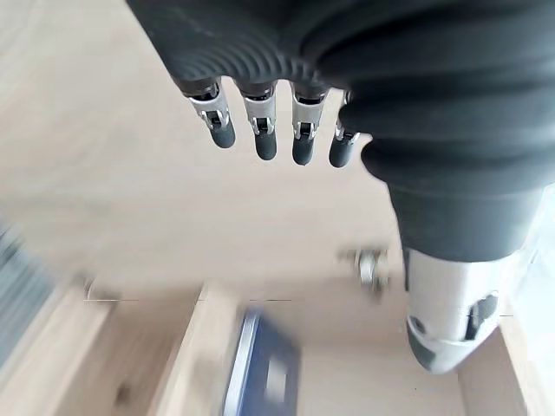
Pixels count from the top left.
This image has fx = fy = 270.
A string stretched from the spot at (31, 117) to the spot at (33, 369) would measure 459 mm.
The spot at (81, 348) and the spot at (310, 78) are 710 mm apart.
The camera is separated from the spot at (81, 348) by 558 mm.
